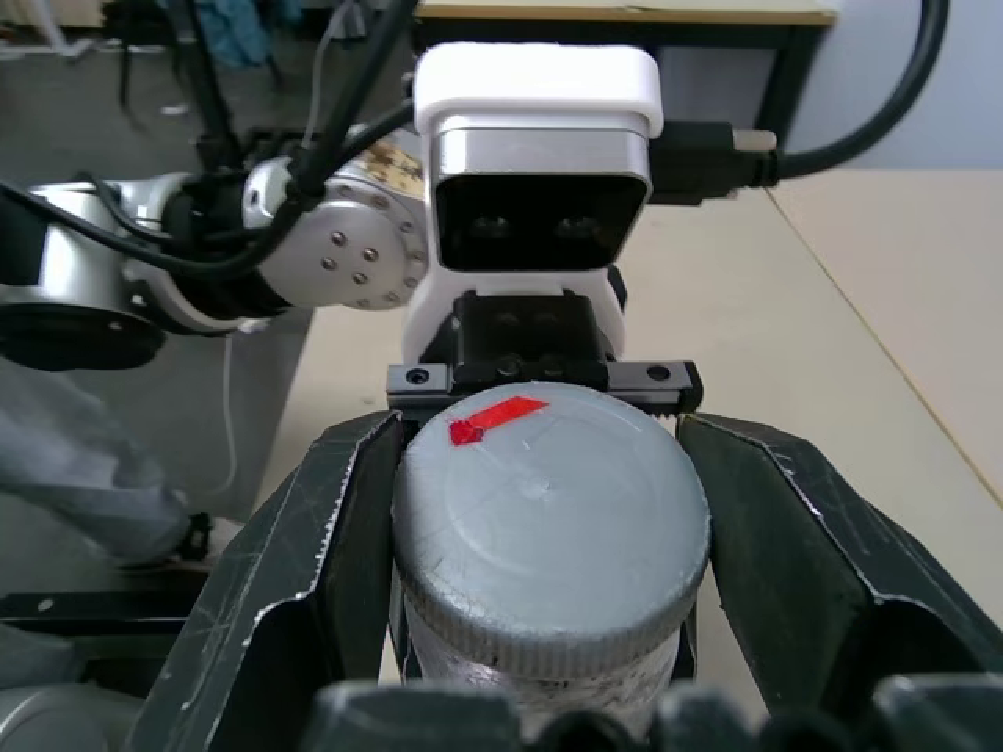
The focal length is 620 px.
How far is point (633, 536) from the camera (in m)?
0.084
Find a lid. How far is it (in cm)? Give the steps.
Position in the image: (552, 517)
Edges: (394, 530), (709, 530)
Apparent size = 709 - 394 = 315 px
True size ≈ 4.3 cm
Depth = focal length · true size / apparent size = 620 · 4.3 / 315 = 8.5 cm
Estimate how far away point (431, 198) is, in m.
0.120
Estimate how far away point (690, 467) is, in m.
0.093
